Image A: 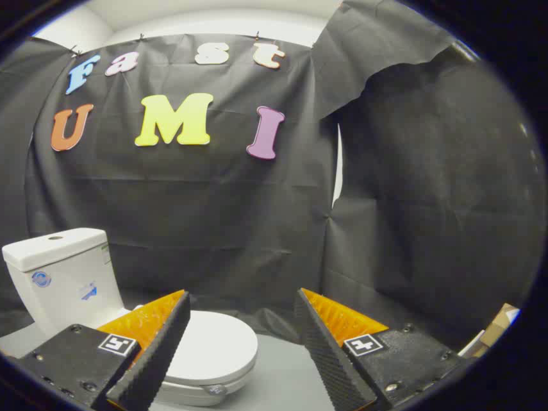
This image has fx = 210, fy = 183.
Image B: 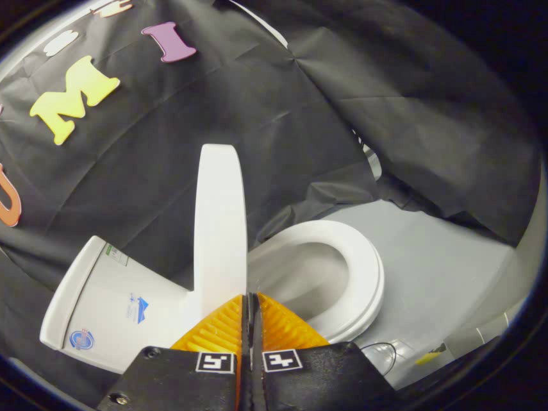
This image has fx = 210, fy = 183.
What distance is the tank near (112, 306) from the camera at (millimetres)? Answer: Roughly 268 millimeters from the viewpoint.
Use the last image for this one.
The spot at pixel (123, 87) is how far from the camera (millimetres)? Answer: Close to 543 millimeters.
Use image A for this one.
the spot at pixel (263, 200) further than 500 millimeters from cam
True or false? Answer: true
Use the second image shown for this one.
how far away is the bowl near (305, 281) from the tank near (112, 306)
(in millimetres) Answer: ~473 millimeters
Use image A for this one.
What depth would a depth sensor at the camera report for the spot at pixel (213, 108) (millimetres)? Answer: It's roughly 939 millimeters from the lens.
